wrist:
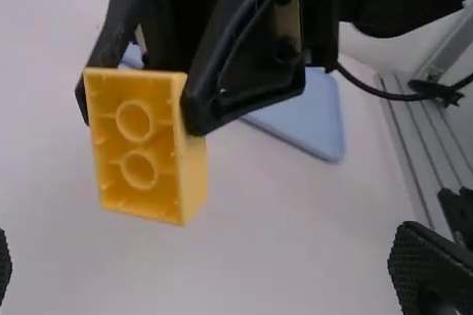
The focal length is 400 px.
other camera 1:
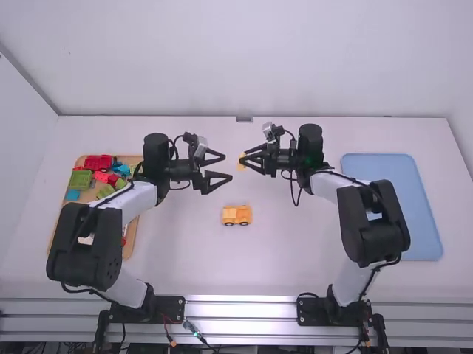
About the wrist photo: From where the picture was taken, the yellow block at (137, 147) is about 5in away.
